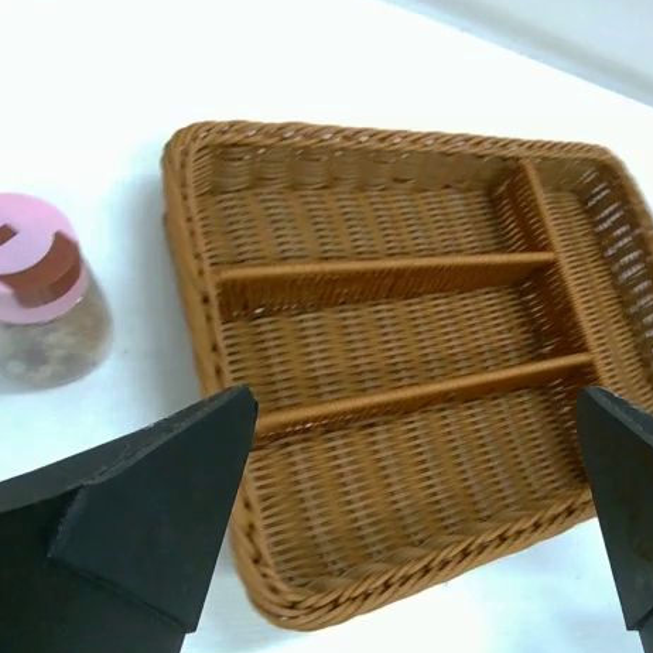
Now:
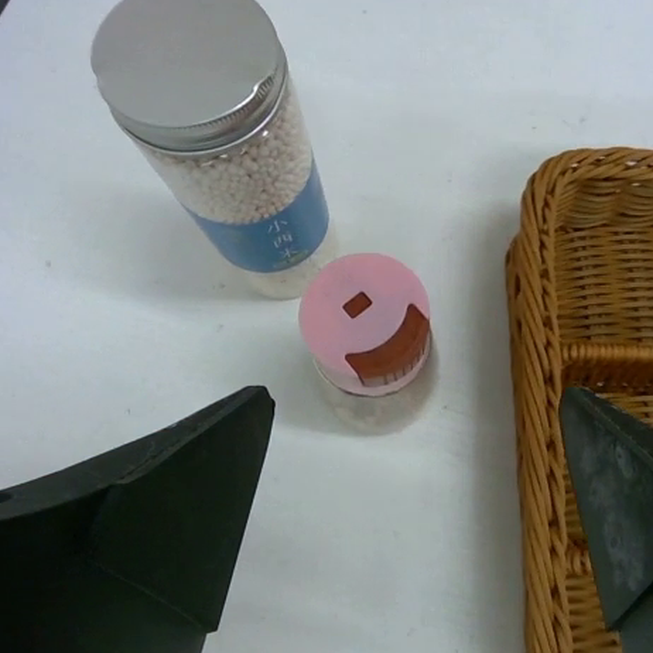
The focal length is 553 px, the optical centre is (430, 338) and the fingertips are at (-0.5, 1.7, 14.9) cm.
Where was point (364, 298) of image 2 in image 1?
[9, 229]
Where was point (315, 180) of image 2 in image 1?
out of view
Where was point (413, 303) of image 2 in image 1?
[60, 230]
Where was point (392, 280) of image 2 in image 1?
[35, 213]
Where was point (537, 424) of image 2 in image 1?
[202, 336]
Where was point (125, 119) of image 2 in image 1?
out of view
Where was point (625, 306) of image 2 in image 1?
[274, 250]
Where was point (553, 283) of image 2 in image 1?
[198, 225]
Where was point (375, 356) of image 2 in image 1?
[28, 275]
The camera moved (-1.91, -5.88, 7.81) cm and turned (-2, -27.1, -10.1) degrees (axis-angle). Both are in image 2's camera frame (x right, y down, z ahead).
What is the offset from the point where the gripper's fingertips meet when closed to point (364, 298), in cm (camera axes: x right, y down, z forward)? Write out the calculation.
In image 1: (9, 229)
Lens distortion: small
With the camera's turn undone = (9, 229) rotated by (2, 27.1, 10.1) degrees = (349, 192)
Parallax in y = 192 - 298 = -106 px
Pixels from centre = 192 - 338 = -146 px
Depth = (focal length * move down - pixels from centre * move ahead) / parallax = (553 * (-5.88) - (-146) * 7.81) / (-106) = (-3251.64 - (-1140.26)) / (-106) = -2111.38 / (-106) = 19.9 cm
Right of the camera = (x - centre x) * depth / focal length = (364 - 430) * 19.9 / 553 = -2.4 cm
Down from the camera = (y - centre y) * depth / focal length = (298 - 338) * 19.9 / 553 = -1.4 cm
Offset = (right, down, depth) - fingertips = (-2.4, -1.4, 19.9) - (-0.5, 1.7, 14.9) = (-1.9, -3.1, 5.0) cm
Between the fingers? no
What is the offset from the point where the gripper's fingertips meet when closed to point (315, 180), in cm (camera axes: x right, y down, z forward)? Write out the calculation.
In image 1: out of view, so can't triangulate
Depth by eye ~ 23.7 cm
Right of the camera = (x - centre x) * depth / focal length = (315 - 430) * 23.7 / 553 = -4.9 cm
Down from the camera = (y - centre y) * depth / focal length = (180 - 338) * 23.7 / 553 = -6.8 cm
Offset = (right, down, depth) - fingertips = (-4.9, -6.8, 23.7) - (-0.5, 1.7, 14.9) = (-4.4, -8.5, 8.8) cm
Between the fingers? no
